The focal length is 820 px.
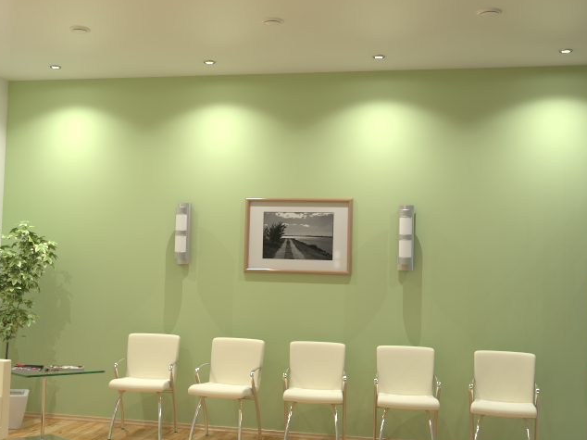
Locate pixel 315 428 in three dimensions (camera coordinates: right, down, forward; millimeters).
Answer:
(194, 1881, 7427)

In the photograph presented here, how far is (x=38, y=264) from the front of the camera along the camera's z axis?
7.75m

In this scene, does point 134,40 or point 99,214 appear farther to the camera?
point 99,214

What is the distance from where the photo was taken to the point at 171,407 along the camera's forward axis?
7.66 meters

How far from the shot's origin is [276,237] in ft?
25.0

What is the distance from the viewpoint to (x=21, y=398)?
23.7 feet

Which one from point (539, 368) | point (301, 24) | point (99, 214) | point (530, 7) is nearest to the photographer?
point (530, 7)

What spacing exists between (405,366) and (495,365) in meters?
0.74

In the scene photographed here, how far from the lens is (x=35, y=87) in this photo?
320 inches

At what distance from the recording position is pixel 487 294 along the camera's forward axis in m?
7.26

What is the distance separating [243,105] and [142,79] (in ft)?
3.50

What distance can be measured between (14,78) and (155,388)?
3467 millimetres

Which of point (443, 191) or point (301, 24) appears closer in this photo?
point (301, 24)

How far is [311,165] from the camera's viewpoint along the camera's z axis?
761cm

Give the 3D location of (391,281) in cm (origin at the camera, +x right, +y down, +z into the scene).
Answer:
(87, 55, 741)

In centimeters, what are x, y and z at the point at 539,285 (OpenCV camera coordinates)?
(210, 56, 720)

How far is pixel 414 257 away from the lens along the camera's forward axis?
7389 mm

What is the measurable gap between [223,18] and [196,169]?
2011mm

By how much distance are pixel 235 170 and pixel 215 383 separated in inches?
77.6

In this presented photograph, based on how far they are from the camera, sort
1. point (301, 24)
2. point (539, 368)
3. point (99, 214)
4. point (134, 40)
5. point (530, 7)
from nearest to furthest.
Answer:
1. point (530, 7)
2. point (301, 24)
3. point (134, 40)
4. point (539, 368)
5. point (99, 214)

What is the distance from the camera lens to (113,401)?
7.76 metres

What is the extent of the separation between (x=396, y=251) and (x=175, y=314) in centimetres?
215

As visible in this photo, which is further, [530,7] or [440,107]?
[440,107]
